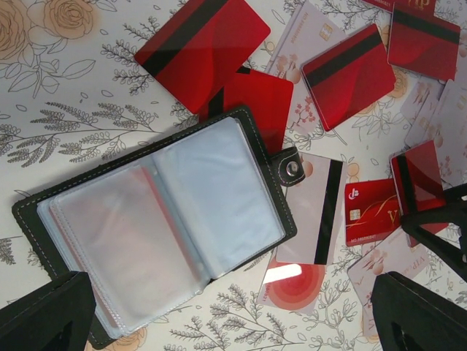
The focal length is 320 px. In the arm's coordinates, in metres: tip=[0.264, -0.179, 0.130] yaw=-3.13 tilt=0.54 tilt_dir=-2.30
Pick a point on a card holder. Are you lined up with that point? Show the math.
Card holder: pixel (163, 219)
Where the gripper would land: (167, 223)
Error right in the image ≈ -0.003 m
Error up in the image ≈ 0.003 m
Image right, in the arm's axes = (cos(yaw), sin(yaw)) = (cos(-3.13), sin(-3.13)) = (-1.000, -0.012)
Image up, in the arm's axes = (-sin(yaw), cos(yaw)) = (0.012, -1.000)
Move = error right * image right + error up * image up = -0.003 * (-1.000, -0.012) + 0.003 * (0.012, -1.000) = (0.003, -0.003) m
Goal = tip + move = (0.264, -0.179) + (0.003, -0.003) = (0.267, -0.182) m
Distance to move = sqrt(0.003^2 + (-0.003)^2) = 0.004 m
Lined up (within 0.02 m)? 0.004 < 0.02, so yes
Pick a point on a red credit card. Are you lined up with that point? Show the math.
Red credit card: pixel (193, 55)
Where the gripper would land: (167, 223)
Error right in the image ≈ 0.020 m
Error up in the image ≈ 0.110 m
Image right, in the arm's axes = (cos(yaw), sin(yaw)) = (cos(-3.13), sin(-3.13)) = (-1.000, -0.012)
Image up, in the arm's axes = (-sin(yaw), cos(yaw)) = (0.012, -1.000)
Move = error right * image right + error up * image up = 0.020 * (-1.000, -0.012) + 0.110 * (0.012, -1.000) = (-0.019, -0.110) m
Goal = tip + move = (0.264, -0.179) + (-0.019, -0.110) = (0.245, -0.289) m
Distance to move = sqrt((-0.019)^2 + (-0.110)^2) = 0.112 m
Lined up (within 0.02 m)? 0.112 >= 0.02, so no
